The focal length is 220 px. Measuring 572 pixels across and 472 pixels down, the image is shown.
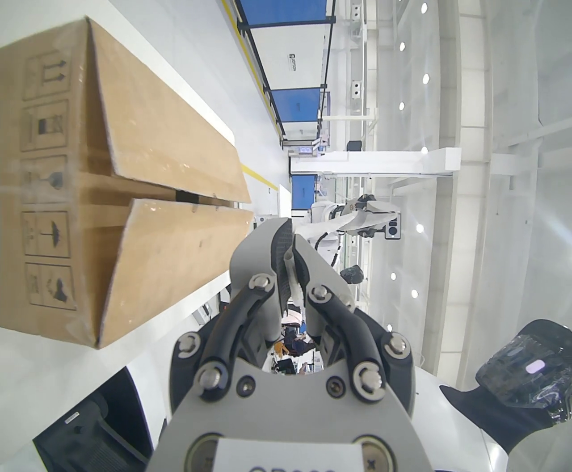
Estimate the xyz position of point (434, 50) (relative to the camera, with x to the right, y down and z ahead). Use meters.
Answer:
(3.623, -4.722, 4.978)

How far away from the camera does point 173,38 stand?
52.27 inches

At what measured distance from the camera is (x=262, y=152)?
386.8cm

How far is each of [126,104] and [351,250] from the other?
794.0 cm

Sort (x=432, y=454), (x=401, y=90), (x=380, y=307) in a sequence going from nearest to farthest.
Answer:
(x=432, y=454), (x=401, y=90), (x=380, y=307)

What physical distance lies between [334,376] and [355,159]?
6519 mm

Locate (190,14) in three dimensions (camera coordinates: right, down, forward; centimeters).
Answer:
(-76.4, -167.0, 148.0)

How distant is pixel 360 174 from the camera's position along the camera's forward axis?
6.167 m

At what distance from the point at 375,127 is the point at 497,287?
5109 millimetres

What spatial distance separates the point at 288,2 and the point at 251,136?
5.096ft

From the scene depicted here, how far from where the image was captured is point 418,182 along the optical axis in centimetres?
660.1

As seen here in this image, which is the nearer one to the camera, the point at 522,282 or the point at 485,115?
the point at 522,282

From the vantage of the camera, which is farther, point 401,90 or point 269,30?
point 401,90

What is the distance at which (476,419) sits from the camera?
366 millimetres

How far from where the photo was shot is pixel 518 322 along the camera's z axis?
157.73 inches

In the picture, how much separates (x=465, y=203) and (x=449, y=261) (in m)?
1.519

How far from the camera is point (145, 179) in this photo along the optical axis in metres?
0.159

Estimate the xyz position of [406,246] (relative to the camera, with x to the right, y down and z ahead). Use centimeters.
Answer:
(360.0, 33.6, 662.7)

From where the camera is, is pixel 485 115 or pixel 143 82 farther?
pixel 485 115

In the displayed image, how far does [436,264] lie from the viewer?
5.823 meters

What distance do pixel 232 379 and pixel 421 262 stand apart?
722.6 centimetres

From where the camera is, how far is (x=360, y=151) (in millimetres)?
5842

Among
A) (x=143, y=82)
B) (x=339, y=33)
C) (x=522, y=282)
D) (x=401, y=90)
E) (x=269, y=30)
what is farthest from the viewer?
(x=401, y=90)
